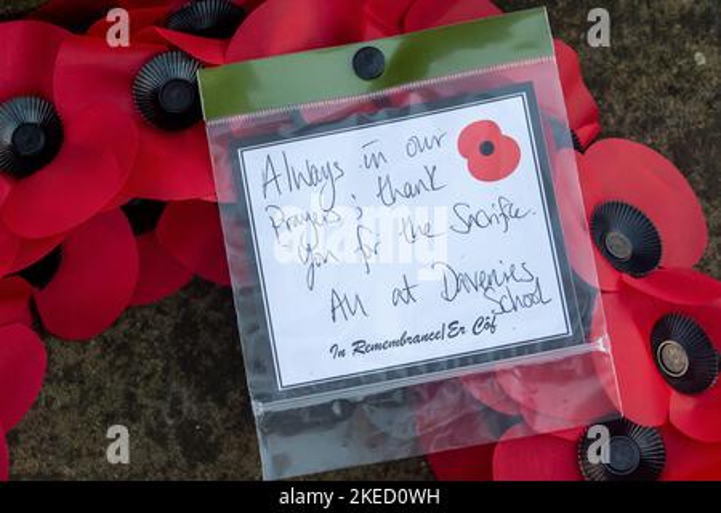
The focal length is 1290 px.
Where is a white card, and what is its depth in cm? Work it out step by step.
Location: (407, 242)
Opposite edges: (260, 271), (555, 217)
Apparent size = √((555 − 260)² + (271 − 217)²) = 300 px
Real size ≈ 9.5 cm
Distance from the camera = focal length × real size ÷ apparent size = 1290 × 9.5 ÷ 300 = 40.9 cm
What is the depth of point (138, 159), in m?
0.40
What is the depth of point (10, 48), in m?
0.41
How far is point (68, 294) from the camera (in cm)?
44.7
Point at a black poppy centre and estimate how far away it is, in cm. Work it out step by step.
Location: (624, 454)
Opposite edges: (579, 459), (665, 449)
Apparent size = √((665 − 579)² + (459 − 449)²) = 87 px
Real size ≈ 2.8 cm
Distance from the camera = focal length × real size ÷ apparent size = 1290 × 2.8 ÷ 87 = 41.5 cm
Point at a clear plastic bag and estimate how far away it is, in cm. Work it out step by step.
Location: (409, 244)
Opposite edges: (374, 42), (441, 449)
Apparent size = √((441 − 374)² + (449 − 42)²) = 412 px
Real size ≈ 13.1 cm
Distance from the camera = focal length × real size ÷ apparent size = 1290 × 13.1 ÷ 412 = 41.0 cm
